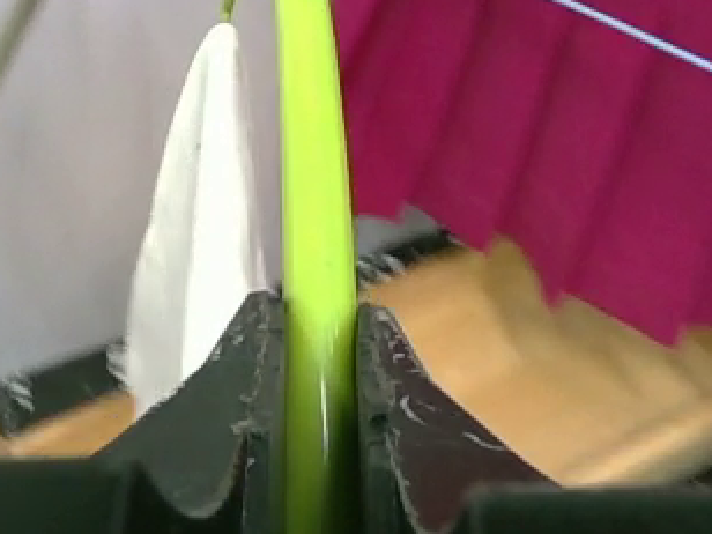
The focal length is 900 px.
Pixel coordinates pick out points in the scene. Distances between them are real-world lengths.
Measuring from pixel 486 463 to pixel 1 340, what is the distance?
29.16 inches

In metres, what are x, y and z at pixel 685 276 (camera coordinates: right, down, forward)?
(0.213, 0.005, 0.586)

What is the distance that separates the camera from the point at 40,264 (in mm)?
710

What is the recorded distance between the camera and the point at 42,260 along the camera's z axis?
0.707 metres

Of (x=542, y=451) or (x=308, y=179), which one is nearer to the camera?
(x=308, y=179)

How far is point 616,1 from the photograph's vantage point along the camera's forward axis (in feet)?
1.622

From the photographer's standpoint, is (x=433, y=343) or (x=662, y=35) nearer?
(x=662, y=35)

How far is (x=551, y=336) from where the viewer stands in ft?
2.511

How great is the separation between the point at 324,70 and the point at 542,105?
439 mm

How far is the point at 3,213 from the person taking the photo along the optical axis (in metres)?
0.661

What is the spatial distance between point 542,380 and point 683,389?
0.109 meters

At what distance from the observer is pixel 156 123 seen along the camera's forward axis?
2.145 ft

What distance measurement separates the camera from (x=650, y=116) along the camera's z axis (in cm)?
53.0

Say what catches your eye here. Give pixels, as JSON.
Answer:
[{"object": "lime-green hanger", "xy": [315, 174]}]

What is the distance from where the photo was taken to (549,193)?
61.8cm

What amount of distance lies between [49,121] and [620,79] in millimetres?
381

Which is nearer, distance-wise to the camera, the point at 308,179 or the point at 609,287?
the point at 308,179

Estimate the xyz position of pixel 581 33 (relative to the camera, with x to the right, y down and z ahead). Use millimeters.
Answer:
(132, -137, 520)
